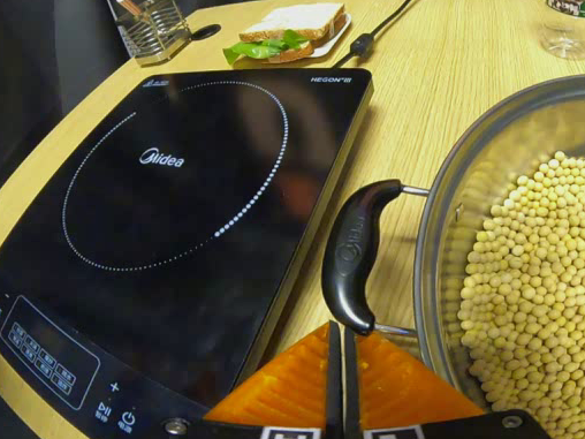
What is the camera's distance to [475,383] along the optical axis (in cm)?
15.3

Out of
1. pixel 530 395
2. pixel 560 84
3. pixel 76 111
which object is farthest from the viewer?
pixel 76 111

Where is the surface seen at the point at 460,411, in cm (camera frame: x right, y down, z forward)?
(4.2, 6.2, 8.1)

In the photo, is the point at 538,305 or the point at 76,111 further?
the point at 76,111

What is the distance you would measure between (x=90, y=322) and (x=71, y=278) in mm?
41

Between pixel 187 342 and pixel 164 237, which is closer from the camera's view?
pixel 187 342

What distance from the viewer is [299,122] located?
242 millimetres

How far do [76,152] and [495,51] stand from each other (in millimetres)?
450

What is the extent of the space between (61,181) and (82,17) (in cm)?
72.4

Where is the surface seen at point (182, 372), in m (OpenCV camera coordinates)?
(-0.055, 0.086, 0.162)

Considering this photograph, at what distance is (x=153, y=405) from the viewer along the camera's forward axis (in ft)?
0.51

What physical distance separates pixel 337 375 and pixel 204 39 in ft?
1.92

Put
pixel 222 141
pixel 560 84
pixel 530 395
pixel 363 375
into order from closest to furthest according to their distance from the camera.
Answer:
pixel 363 375 < pixel 530 395 < pixel 560 84 < pixel 222 141

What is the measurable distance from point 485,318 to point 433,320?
0.195 ft

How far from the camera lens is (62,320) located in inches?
7.68

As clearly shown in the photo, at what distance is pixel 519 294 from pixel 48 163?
0.52 meters

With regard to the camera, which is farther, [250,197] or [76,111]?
[76,111]

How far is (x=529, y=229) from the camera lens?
182 mm

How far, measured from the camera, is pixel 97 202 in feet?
0.81

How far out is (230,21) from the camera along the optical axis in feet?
1.82

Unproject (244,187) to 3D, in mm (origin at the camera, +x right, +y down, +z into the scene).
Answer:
(-29, -21, 220)

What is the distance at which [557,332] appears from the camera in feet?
0.48

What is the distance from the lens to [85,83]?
0.74 m
